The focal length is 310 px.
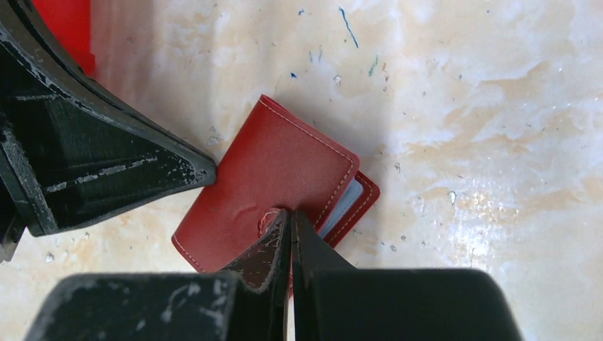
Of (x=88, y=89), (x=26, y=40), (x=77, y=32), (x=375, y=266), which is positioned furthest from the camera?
(x=77, y=32)

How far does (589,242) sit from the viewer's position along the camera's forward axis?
13.6 centimetres

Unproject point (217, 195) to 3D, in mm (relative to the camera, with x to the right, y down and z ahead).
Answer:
(-49, 13, 177)

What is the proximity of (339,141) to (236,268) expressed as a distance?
0.345 ft

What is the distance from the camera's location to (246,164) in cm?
16.8

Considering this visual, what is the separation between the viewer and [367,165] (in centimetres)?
16.3

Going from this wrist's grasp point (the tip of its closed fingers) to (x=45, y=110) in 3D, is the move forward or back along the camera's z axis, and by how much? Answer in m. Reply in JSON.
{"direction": "back", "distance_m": 0.027}

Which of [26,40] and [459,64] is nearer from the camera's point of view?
[26,40]

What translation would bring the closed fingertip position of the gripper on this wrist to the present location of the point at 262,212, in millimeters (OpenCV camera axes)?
(-17, 1, 14)

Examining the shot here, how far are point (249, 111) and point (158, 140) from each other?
5.4cm

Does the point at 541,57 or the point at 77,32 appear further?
the point at 77,32

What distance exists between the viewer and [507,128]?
14.4 centimetres

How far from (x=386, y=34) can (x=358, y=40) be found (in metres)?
0.01

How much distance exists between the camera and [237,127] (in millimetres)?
185

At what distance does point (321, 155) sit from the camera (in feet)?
0.49

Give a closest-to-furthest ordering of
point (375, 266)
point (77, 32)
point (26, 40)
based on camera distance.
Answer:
1. point (26, 40)
2. point (375, 266)
3. point (77, 32)

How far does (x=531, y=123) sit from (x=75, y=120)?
0.20 metres

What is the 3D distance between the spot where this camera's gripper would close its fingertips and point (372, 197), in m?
0.04

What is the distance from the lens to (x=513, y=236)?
14.4 cm

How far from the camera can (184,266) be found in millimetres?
199

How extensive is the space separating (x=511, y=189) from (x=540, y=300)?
53mm

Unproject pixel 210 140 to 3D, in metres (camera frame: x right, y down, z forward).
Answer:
(-0.057, -0.020, 0.191)

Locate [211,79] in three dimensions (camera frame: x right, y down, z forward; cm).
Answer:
(-5.6, -5.8, 19.0)

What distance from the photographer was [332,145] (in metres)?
0.15

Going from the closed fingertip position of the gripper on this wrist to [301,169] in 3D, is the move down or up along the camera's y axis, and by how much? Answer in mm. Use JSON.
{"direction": "up", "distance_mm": 22}

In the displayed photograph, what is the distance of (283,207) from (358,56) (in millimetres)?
89
